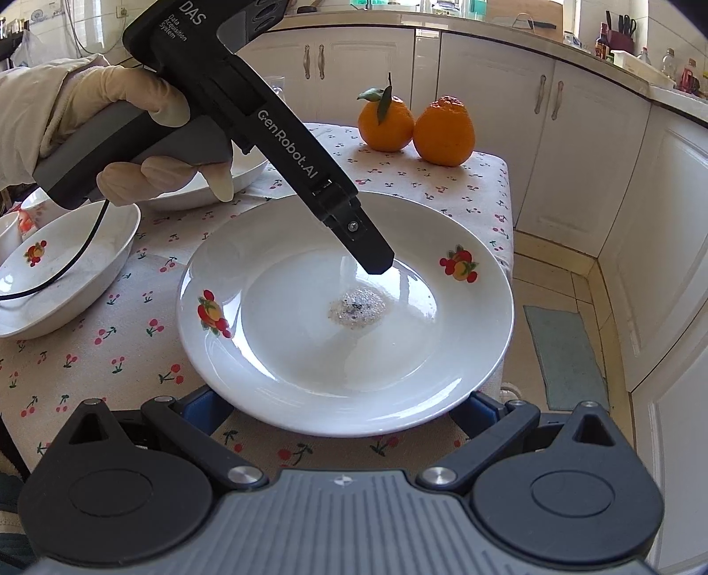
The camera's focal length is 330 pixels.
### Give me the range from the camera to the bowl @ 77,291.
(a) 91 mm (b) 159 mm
b

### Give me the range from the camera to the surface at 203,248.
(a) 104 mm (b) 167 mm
b

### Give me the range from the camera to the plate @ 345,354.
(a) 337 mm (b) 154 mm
b

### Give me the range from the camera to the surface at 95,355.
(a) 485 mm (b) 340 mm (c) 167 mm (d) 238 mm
c

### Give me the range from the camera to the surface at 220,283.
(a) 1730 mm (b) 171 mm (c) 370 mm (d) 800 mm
b

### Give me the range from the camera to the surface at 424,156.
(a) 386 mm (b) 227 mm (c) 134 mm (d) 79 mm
a

